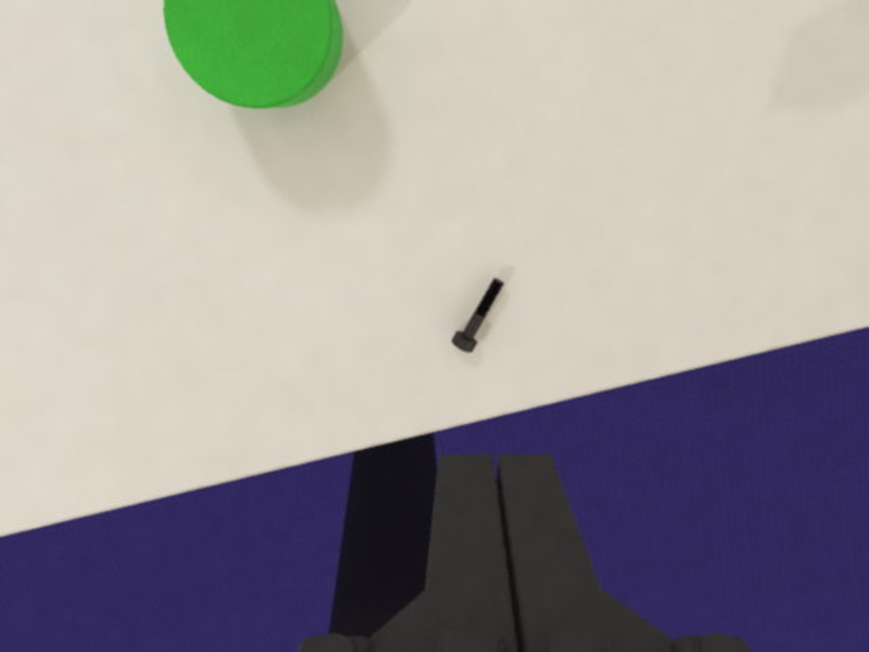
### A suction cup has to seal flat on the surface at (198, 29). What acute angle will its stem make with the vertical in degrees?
0

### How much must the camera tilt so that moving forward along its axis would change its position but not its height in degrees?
71

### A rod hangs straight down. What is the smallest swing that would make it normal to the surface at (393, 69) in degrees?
0

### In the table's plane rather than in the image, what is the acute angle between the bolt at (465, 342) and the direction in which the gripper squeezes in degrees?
62

